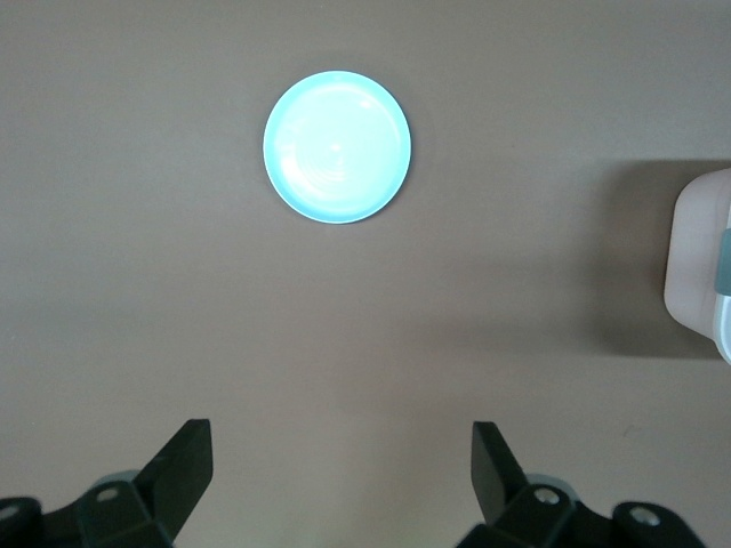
Nearer to camera: point (x=679, y=21), or point (x=697, y=522)?
(A) point (x=679, y=21) (B) point (x=697, y=522)
=> A
Along the viewing direction, how far away is point (x=680, y=155)?
(A) 9.5 centimetres (B) 54.9 centimetres (C) 17.0 centimetres (D) 30.6 centimetres
=> B
Let me know the depth of point (x=691, y=301).
(A) 50.2 centimetres (B) 75.9 centimetres (C) 33.2 centimetres
=> A
Tell me the distance from the viewpoint to point (x=371, y=356).
(A) 124.0 centimetres (B) 61.0 centimetres (C) 30.0 centimetres (D) 251.9 centimetres
=> B
